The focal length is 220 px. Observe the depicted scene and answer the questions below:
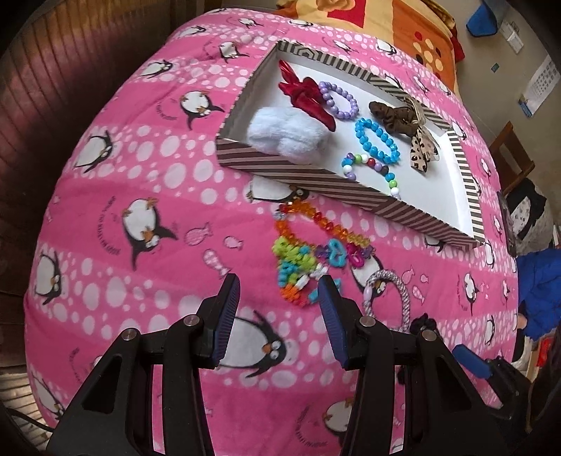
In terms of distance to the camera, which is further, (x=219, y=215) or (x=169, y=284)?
(x=219, y=215)

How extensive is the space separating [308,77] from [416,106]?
165 millimetres

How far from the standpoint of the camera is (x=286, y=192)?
0.181 metres

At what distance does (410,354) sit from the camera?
62mm

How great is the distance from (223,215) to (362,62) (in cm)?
37.5

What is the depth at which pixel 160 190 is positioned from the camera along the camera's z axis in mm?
157

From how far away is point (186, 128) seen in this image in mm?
180

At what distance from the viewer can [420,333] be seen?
66 millimetres

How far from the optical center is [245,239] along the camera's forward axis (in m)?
0.161

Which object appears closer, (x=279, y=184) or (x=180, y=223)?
(x=180, y=223)

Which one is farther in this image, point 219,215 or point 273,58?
point 273,58

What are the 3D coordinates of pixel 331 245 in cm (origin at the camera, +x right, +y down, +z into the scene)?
(4.3, 1.2, 16.9)

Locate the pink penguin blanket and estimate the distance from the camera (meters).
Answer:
(140,168), 0.157 meters

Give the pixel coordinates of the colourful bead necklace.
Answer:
[309,253]

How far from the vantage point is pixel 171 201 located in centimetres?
15.7

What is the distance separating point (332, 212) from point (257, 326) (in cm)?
11.3

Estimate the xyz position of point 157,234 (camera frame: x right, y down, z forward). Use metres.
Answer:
(-0.091, 0.003, 0.147)

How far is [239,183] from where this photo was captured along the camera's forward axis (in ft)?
0.574

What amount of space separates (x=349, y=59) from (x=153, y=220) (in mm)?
397
